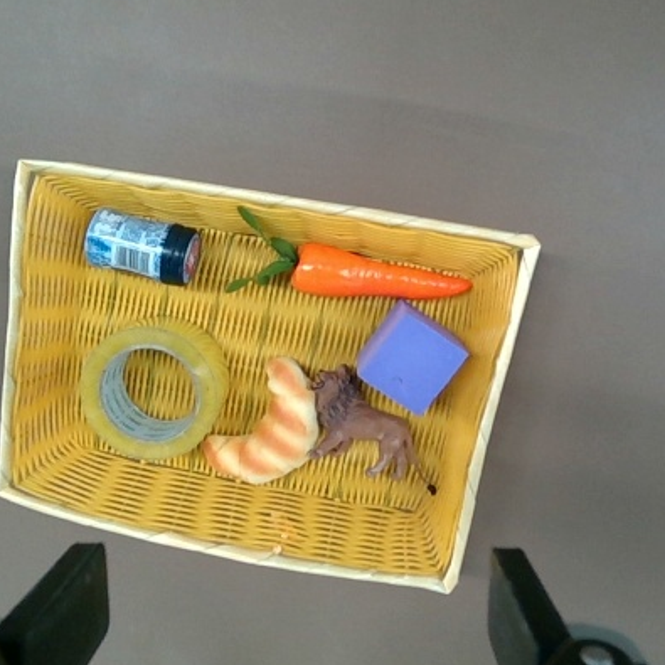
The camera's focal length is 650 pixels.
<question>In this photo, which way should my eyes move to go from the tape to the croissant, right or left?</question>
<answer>right</answer>
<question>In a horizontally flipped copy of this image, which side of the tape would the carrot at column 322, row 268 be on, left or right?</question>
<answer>left</answer>
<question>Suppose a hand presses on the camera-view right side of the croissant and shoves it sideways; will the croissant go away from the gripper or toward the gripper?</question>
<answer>away from the gripper</answer>
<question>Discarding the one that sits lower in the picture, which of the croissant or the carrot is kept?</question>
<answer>the carrot</answer>
